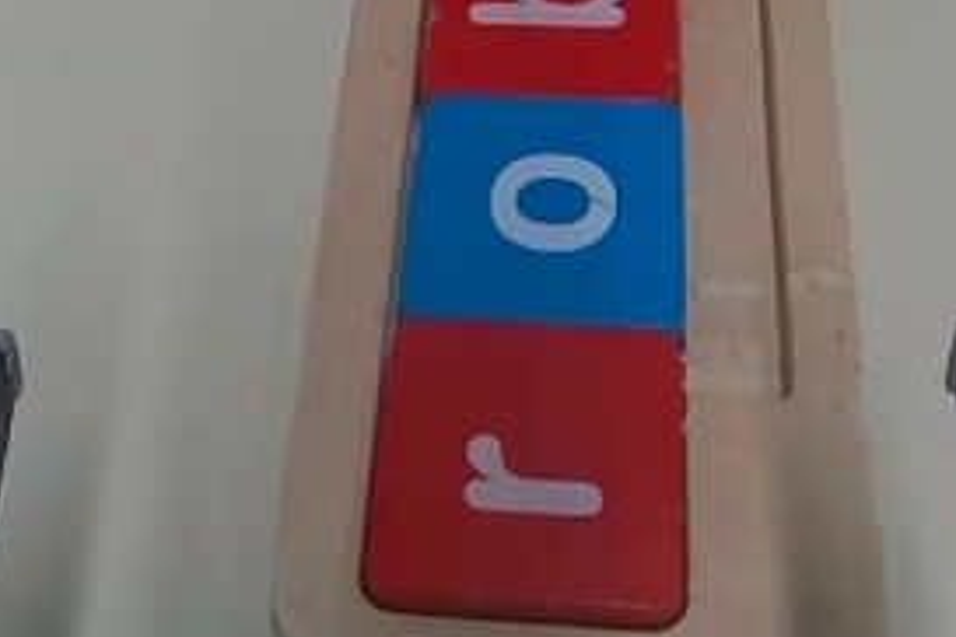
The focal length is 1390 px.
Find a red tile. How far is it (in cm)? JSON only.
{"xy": [530, 439], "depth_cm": 14.2}
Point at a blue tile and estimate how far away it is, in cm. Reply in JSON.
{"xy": [544, 201], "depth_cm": 15.8}
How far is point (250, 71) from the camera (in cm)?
18.5
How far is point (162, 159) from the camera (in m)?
0.179
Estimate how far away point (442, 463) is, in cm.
14.2
